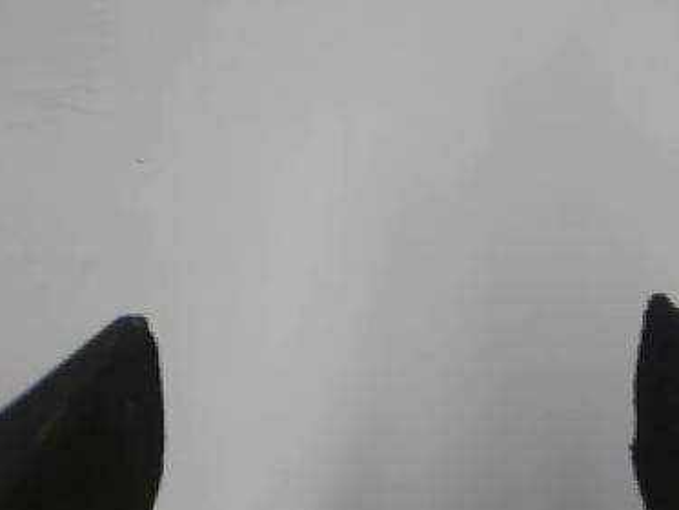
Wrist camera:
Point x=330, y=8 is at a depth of 45.2 cm.
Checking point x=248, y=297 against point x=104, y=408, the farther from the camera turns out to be point x=248, y=297.
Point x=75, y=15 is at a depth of 45.5 cm.
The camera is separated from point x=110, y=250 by 38.3 cm.
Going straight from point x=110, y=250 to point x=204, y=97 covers 8.9 cm.
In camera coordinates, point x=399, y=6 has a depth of 45.1 cm.
